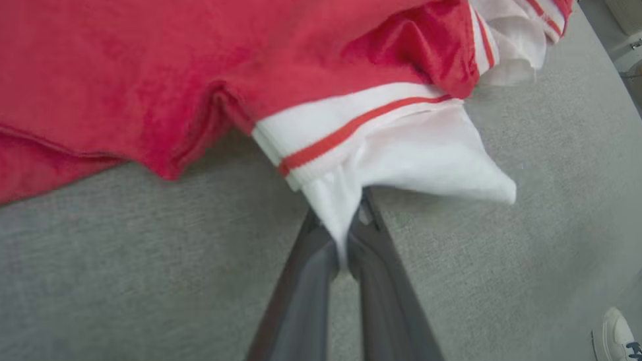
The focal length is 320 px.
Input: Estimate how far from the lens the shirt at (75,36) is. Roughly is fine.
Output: 11 centimetres
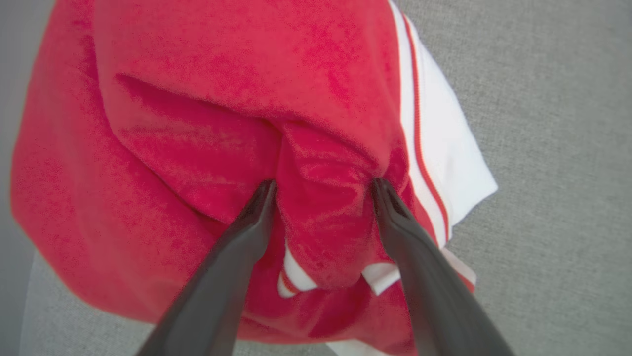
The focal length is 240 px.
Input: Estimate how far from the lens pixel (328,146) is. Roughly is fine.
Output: 9 centimetres
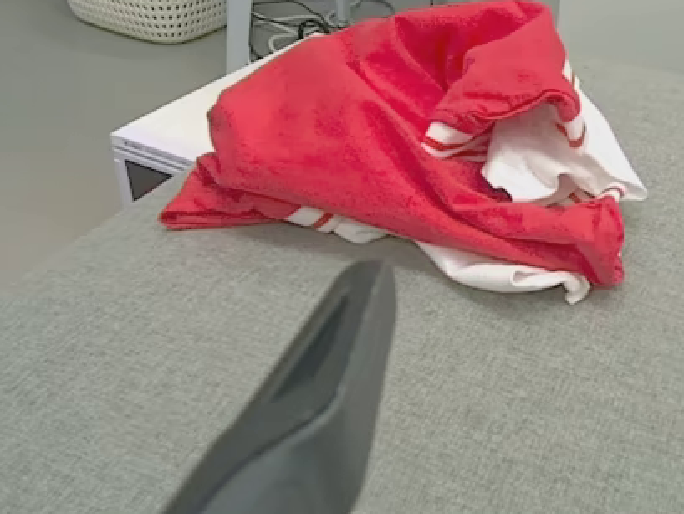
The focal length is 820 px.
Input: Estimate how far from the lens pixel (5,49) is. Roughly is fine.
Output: 148 centimetres
